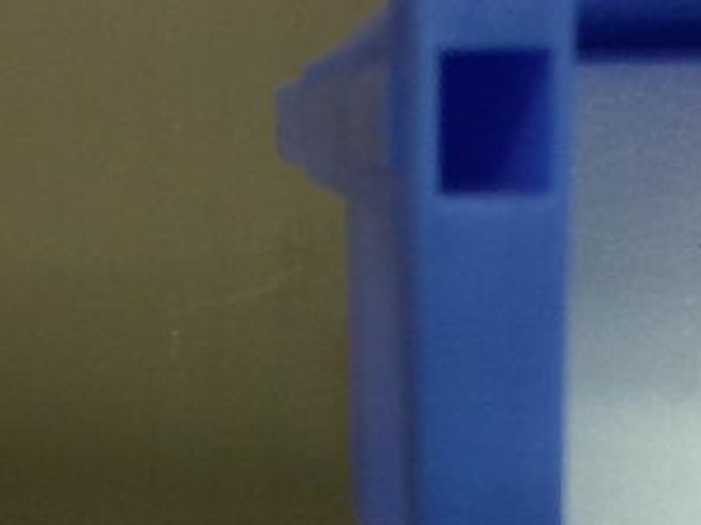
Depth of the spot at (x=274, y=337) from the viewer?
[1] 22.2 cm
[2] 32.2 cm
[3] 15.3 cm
2
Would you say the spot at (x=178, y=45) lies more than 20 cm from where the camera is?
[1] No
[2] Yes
2
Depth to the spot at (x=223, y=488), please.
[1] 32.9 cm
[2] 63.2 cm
1
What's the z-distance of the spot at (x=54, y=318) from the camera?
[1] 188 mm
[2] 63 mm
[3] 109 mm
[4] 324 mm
4
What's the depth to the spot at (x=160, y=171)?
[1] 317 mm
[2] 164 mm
1
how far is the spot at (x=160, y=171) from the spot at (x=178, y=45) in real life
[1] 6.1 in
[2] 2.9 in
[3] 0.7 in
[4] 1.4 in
4
